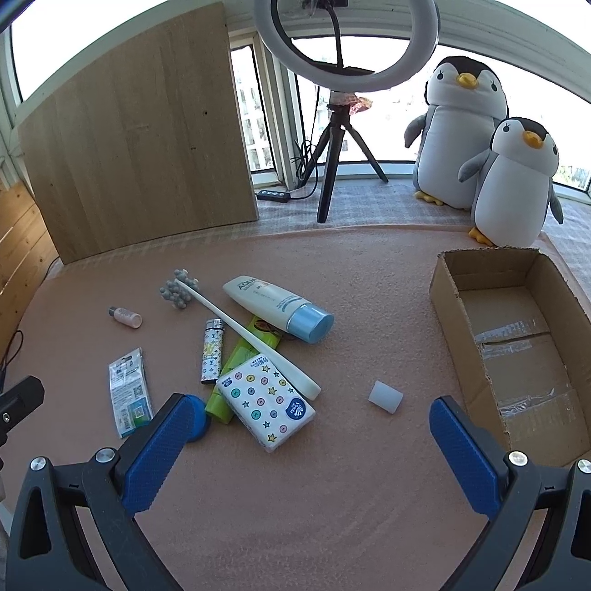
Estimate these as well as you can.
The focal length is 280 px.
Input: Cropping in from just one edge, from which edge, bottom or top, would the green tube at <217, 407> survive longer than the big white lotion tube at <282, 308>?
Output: top
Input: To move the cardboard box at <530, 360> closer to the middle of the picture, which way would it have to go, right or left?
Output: left
